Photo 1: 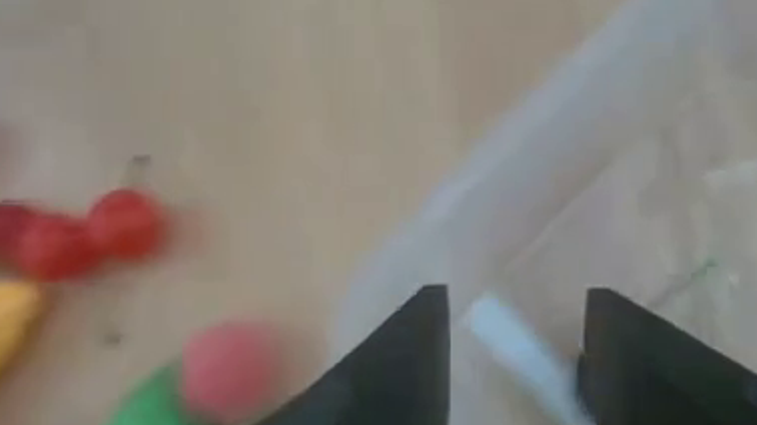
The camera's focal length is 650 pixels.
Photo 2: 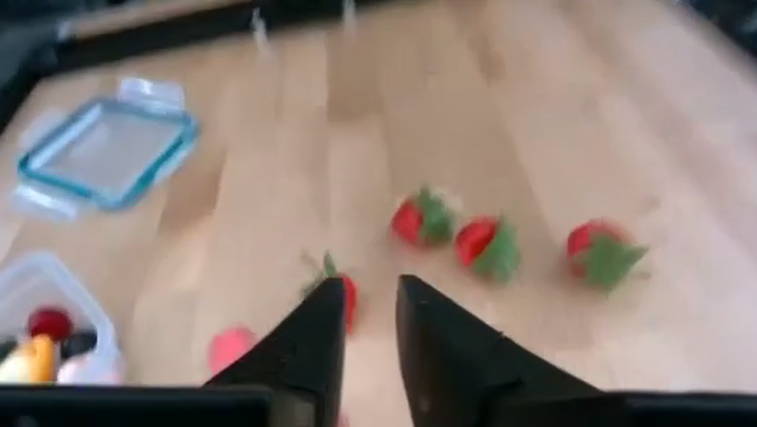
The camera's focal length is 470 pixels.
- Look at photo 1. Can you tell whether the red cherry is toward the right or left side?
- Left
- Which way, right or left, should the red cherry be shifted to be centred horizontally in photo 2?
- Right
